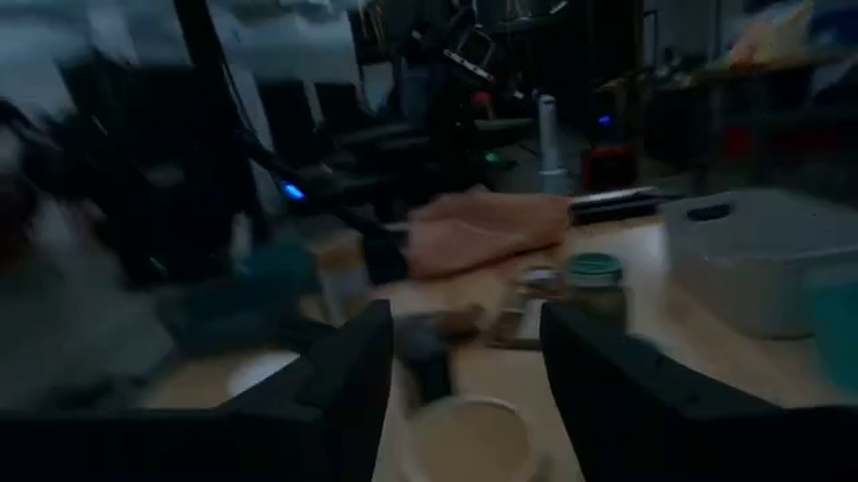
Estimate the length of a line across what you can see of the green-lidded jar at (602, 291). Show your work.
True span: about 4.2 cm
Edge pixels: (570, 291), (625, 291)
Span in the image = 625 - 570 = 55 px
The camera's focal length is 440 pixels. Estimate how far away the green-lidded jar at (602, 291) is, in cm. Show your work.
Distance from the camera = focal length * true span / span in the image = 440 * 4.2 / 55 = 33.6 cm
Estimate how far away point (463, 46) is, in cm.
60.3
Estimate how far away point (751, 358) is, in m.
0.356
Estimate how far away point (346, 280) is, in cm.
48.0
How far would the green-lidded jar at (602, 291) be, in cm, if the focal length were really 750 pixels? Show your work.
Distance from the camera = focal length * true span / span in the image = 750 * 4.2 / 55 = 57.3 cm
